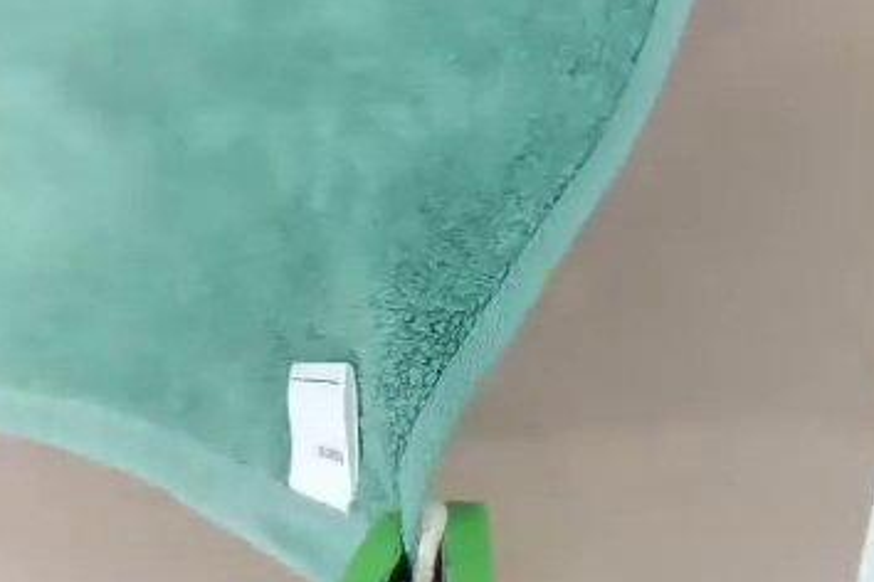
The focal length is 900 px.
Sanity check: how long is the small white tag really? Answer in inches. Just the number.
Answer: 2
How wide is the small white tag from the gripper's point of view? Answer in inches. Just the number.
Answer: 1
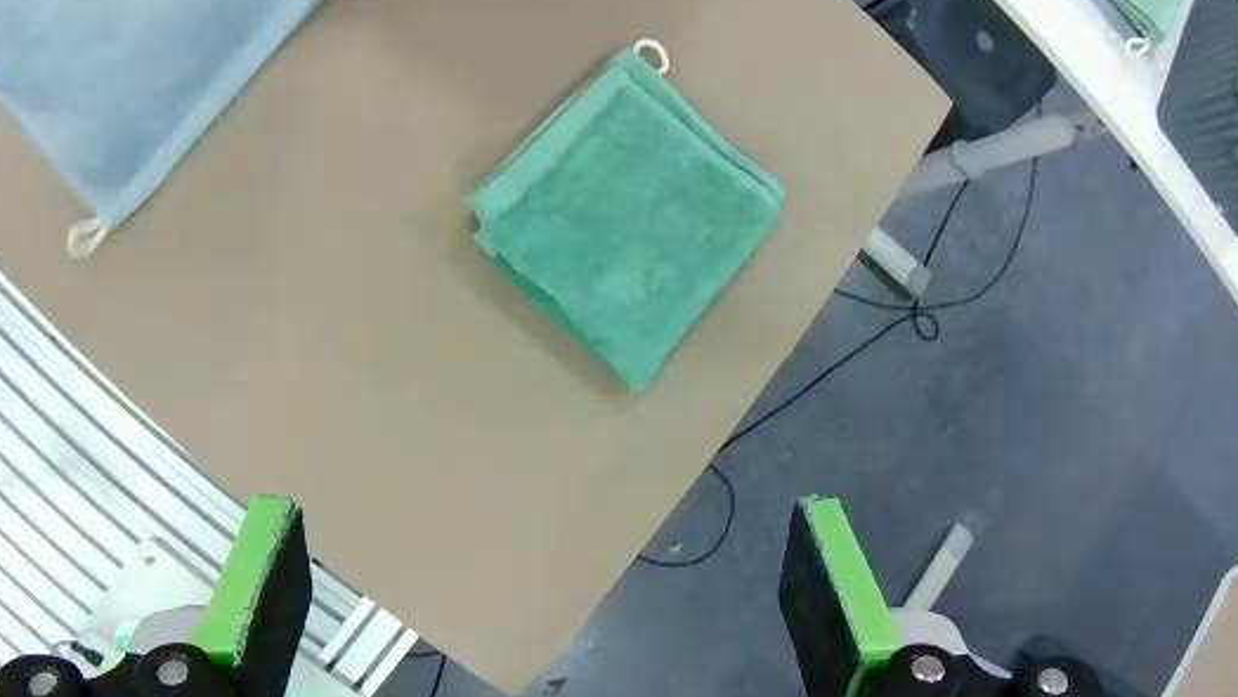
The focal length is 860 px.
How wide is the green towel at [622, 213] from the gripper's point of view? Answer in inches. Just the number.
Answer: 7
